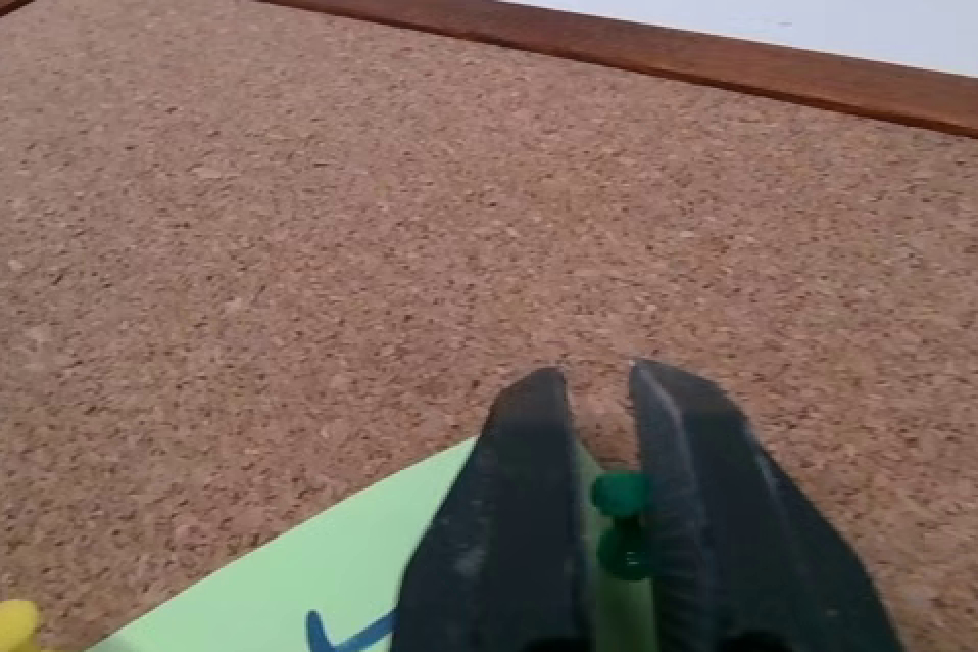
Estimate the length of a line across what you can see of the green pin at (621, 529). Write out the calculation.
Physical size ≈ 1.3 cm
Edge pixels: (618, 469), (624, 579)
Size in the image = √((624 − 618)² + (579 − 469)²) = 110 px
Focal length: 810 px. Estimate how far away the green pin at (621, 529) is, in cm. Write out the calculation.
Distance from the camera = focal length × physical size ÷ size in the image = 810 × 1.3 ÷ 110 = 9.6 cm
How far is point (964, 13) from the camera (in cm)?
20.6
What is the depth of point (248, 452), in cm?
11.6
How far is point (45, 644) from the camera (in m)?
0.099
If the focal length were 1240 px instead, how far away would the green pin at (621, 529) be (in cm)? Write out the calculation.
Distance from the camera = focal length × physical size ÷ size in the image = 1240 × 1.3 ÷ 110 = 14.7 cm
